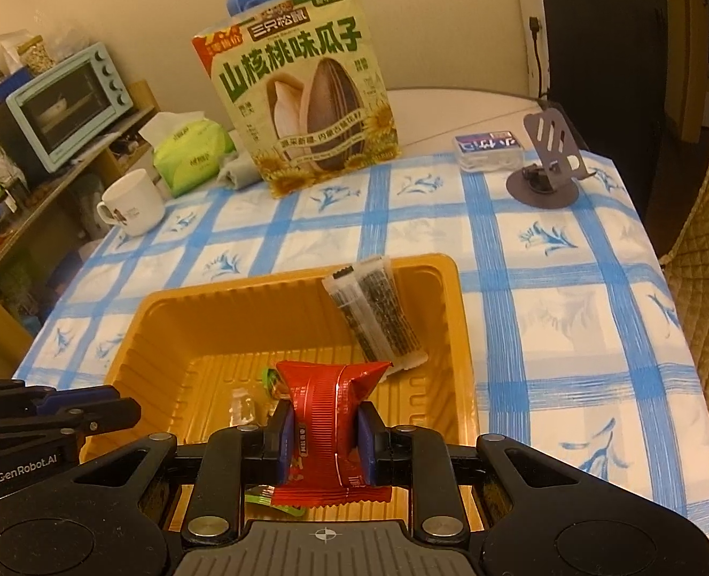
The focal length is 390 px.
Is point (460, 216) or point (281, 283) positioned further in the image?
point (460, 216)

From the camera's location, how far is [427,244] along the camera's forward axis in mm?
397

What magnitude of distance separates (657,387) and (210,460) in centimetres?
30.9

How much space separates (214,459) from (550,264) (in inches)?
13.62

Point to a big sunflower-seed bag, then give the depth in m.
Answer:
(310, 101), 0.451 m

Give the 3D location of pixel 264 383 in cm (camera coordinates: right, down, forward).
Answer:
(-7.1, 7.5, 30.2)

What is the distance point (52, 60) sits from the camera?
84.5 centimetres

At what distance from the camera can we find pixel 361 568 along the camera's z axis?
4.6cm

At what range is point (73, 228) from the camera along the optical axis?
1.236 meters

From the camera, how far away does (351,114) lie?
47.4 cm

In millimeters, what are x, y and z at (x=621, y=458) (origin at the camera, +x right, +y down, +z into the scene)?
(185, 111, 209)

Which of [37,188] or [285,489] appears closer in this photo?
[285,489]

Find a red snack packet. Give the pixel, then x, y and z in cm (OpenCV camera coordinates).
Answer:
(331, 426), at (-0.7, 4.7, 13.1)

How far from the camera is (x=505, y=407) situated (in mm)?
261

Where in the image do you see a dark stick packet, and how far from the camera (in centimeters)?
[373,313], 27.8 centimeters

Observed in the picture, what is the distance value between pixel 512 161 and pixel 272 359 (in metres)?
0.365

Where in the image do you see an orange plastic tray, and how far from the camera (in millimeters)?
[272,281], 307 millimeters

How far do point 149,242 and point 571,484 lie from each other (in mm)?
613

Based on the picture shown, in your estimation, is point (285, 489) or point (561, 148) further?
point (561, 148)

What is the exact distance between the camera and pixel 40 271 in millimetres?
1089

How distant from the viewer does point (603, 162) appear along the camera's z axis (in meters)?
0.449
